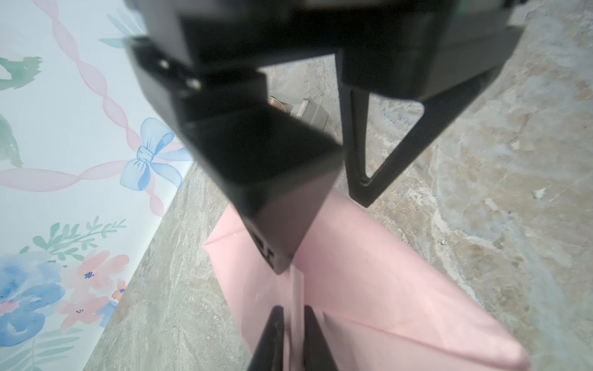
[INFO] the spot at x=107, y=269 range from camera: 17.0 inches.
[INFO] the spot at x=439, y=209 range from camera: 7.7 inches.
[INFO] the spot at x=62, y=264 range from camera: 15.1 inches.
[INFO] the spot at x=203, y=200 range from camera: 15.7 inches.
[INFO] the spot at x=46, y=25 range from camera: 12.8 inches.
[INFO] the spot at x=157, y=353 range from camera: 12.4 inches.
